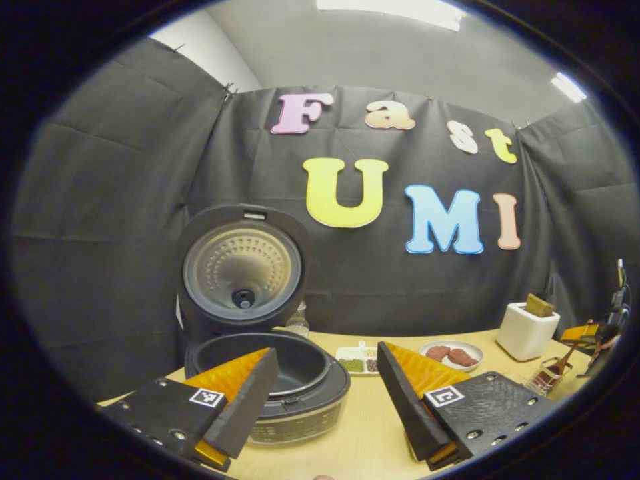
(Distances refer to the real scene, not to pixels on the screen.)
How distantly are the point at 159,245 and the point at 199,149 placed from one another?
566mm

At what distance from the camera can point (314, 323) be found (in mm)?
786

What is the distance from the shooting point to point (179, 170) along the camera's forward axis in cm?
74.0

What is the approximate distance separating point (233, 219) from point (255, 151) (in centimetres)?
74.6

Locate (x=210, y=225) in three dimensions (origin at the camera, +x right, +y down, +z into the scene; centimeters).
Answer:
(-16.3, -2.4, 28.6)

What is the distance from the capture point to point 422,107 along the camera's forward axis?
88.3 centimetres

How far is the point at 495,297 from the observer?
73.8 cm

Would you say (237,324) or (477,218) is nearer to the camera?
(237,324)

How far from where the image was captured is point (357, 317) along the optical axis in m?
0.78

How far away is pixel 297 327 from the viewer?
50.0 centimetres

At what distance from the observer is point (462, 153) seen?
82.7cm

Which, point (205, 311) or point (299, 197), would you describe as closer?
point (205, 311)

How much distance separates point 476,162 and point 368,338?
1.10 meters

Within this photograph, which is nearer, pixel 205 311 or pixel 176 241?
pixel 205 311

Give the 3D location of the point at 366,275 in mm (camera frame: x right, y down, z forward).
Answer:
(178, 156, 794)

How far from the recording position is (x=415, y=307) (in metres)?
0.77

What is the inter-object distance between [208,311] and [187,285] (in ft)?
0.22

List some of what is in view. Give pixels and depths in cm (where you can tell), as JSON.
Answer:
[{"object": "rice cooker", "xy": [302, 371], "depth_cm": 32.3}, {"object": "table", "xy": [367, 440]}]
